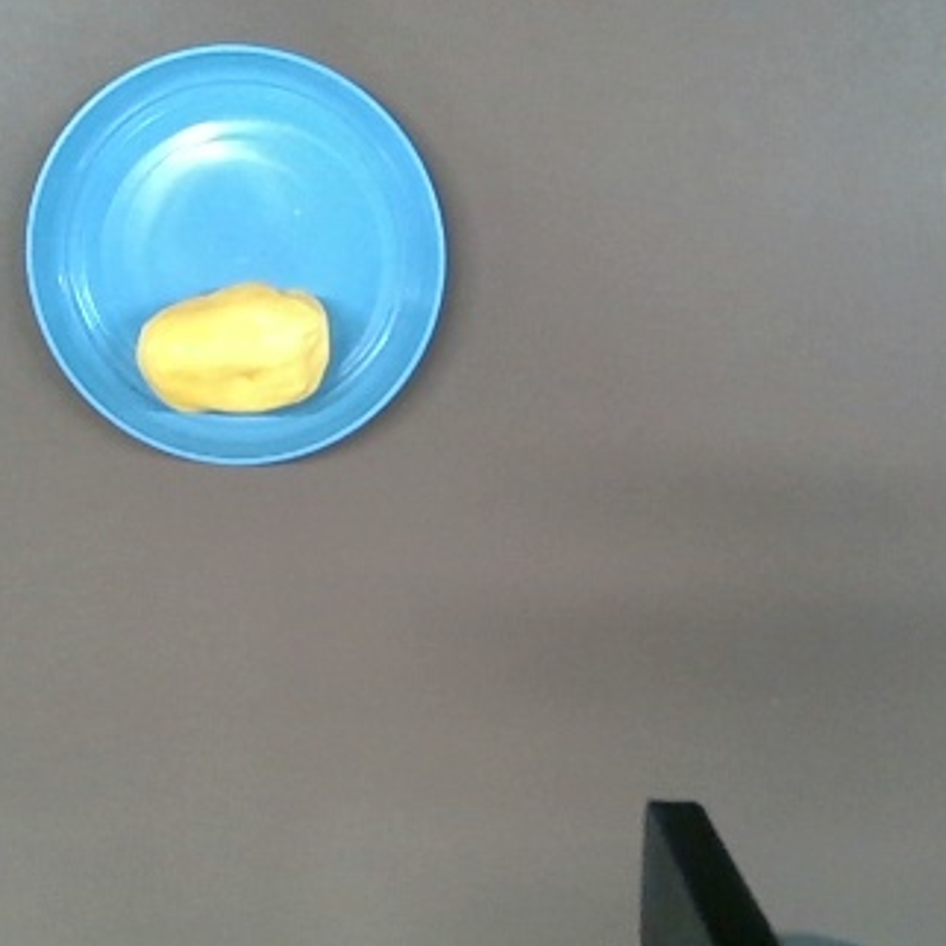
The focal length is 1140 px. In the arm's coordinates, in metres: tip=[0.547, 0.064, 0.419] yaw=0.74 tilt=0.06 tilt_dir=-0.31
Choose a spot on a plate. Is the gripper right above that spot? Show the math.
Plate: at (233, 163)
Going straight down, the gripper lands at: (342, 399)
Gap right in the image: about -0.050 m
Gap up in the image: about 0.115 m
Image right, in the arm's axes = (cos(yaw), sin(yaw)) = (cos(0.74), sin(0.74)) = (0.738, 0.674)
Image up, in the arm's axes = (-sin(yaw), cos(yaw)) = (-0.674, 0.738)
Move = gap right * image right + gap up * image up = -0.050 * (0.738, 0.674) + 0.115 * (-0.674, 0.738) = (-0.114, 0.051) m
Goal = tip + move = (0.547, 0.064) + (-0.114, 0.051) = (0.433, 0.115) m
Length of the move = sqrt((-0.114)^2 + 0.051^2) = 0.125 m
Lined up (within 0.02 m)? 0.125 >= 0.02, so no
